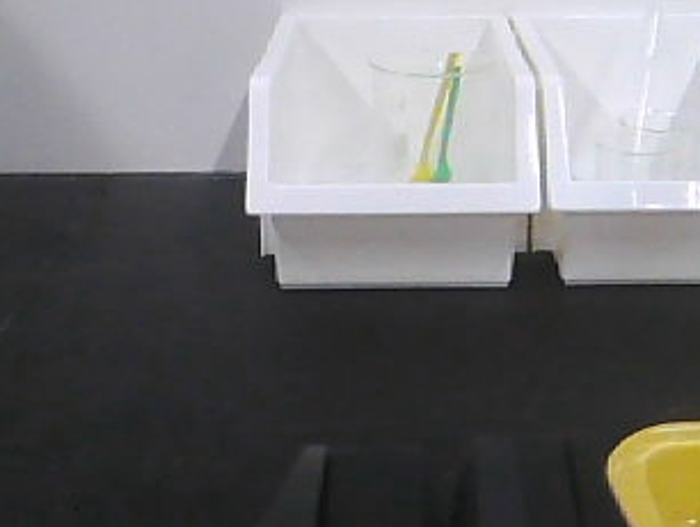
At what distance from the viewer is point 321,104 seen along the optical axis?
752 mm

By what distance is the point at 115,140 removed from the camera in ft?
2.683

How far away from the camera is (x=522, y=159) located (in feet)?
1.928

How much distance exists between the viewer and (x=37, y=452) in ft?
1.590

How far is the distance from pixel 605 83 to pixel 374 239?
0.870ft

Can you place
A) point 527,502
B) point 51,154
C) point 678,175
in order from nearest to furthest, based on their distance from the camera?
1. point 527,502
2. point 678,175
3. point 51,154

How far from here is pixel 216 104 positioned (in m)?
0.805

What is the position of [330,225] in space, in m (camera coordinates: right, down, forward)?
(-0.010, -0.020, 0.602)

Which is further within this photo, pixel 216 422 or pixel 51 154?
pixel 51 154

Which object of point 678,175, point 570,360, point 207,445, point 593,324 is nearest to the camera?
point 207,445

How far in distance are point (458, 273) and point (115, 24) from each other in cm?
32.3

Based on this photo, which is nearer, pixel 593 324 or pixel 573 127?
pixel 593 324

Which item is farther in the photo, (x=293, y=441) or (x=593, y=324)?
(x=593, y=324)

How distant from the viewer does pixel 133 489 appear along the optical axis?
0.456m

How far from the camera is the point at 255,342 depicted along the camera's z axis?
572 mm

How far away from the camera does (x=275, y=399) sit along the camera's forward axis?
20.37 inches

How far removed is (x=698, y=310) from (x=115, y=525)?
0.322m

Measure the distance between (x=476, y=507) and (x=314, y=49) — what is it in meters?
0.688

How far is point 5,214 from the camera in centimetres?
75.3

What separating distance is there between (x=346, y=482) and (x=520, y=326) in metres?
0.483

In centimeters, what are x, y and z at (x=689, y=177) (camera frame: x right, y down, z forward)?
(22.7, -5.7, 74.0)

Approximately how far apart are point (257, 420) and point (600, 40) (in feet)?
1.341

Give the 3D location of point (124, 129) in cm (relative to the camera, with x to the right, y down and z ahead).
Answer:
(-15.8, -9.5, 81.4)
